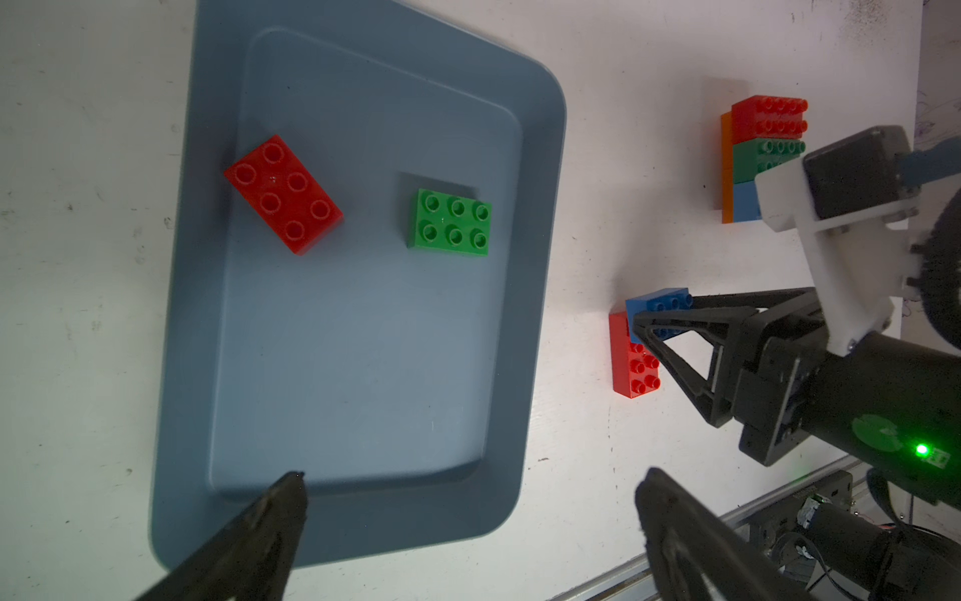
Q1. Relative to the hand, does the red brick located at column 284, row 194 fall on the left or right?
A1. Left.

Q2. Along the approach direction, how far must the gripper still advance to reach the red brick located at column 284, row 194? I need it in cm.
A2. 11.2cm.

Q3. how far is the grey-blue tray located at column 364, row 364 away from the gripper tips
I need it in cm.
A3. 13.7cm.

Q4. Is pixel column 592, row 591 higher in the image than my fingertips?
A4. No.

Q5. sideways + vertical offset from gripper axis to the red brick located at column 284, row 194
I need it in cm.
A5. Left 9.7cm, up 5.4cm.

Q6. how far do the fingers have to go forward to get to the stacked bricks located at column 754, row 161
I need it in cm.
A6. 24.1cm.

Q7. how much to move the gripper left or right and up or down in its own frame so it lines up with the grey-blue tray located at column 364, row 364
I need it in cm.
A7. Left 7.0cm, down 4.4cm.

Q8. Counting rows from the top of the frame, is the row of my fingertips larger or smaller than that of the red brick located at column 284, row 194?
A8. Larger.

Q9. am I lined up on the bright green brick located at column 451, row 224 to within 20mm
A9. No.

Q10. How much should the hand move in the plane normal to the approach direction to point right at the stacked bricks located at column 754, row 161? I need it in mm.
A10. Right 237mm, up 54mm.

